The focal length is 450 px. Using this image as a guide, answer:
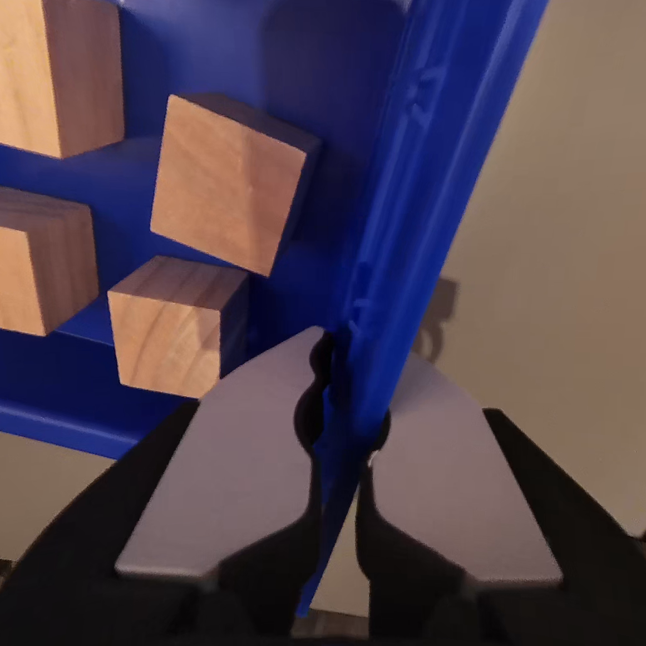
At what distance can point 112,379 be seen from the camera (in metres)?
0.188

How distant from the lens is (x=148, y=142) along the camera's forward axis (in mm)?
166

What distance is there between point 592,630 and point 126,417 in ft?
0.545

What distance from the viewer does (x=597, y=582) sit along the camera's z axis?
5.8 cm

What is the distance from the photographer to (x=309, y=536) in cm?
7.1

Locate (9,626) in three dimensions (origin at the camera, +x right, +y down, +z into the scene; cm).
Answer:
(-4.0, 3.9, 5.5)

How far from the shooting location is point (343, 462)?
99 millimetres

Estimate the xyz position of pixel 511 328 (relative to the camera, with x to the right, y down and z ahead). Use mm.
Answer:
(78, 4, 183)

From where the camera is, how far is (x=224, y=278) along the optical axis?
0.558 feet

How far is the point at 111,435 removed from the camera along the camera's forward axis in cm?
17.0

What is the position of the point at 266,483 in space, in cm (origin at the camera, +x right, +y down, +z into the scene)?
(-1.0, 2.8, 7.5)

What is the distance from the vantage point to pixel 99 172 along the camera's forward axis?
0.566 feet

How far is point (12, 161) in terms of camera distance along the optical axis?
0.176m
